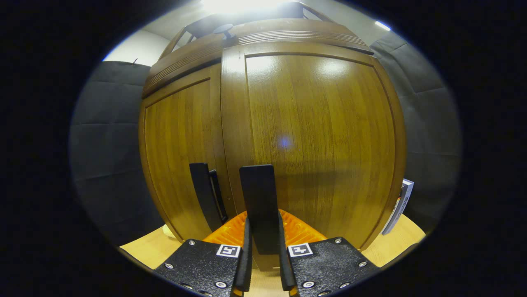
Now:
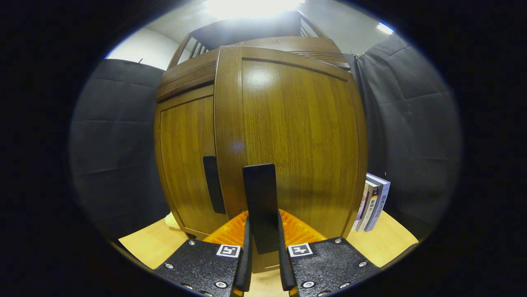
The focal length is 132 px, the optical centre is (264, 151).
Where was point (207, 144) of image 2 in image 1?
[197, 145]
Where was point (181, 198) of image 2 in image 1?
[173, 208]
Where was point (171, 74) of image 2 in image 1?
[157, 66]
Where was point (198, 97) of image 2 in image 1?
[185, 86]
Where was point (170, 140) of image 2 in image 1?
[155, 141]
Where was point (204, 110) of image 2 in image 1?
[191, 101]
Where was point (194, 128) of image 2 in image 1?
[180, 125]
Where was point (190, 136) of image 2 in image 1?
[175, 135]
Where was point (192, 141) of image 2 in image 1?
[177, 141]
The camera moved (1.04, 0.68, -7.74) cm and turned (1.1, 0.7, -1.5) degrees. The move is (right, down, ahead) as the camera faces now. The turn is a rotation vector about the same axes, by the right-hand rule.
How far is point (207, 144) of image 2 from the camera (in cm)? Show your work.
In image 1: (197, 145)
Lens distortion: too large to triangulate
Depth ≈ 27.9 cm
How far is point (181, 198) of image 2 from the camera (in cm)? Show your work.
In image 1: (173, 208)
Lens distortion: too large to triangulate
Depth ≈ 31.0 cm
